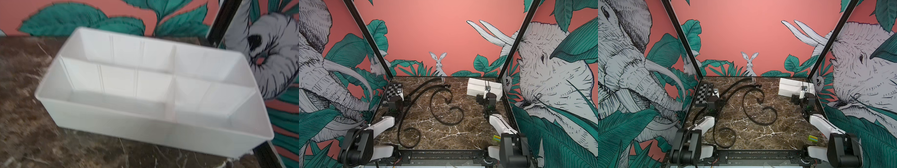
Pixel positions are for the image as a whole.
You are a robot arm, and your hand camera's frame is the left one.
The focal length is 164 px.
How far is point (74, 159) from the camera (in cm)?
24.4
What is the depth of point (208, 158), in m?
0.259
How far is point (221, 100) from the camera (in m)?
0.277
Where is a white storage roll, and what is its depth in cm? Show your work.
Position in the image: (135, 127)
Endpoints: (46, 71), (266, 111)
Size in the image = √((266 − 46)² + (111 − 71)²) = 224 px
Actual size ≈ 31.1 cm
Distance = focal length × actual size / size in the image = 164 × 31.1 / 224 = 22.8 cm
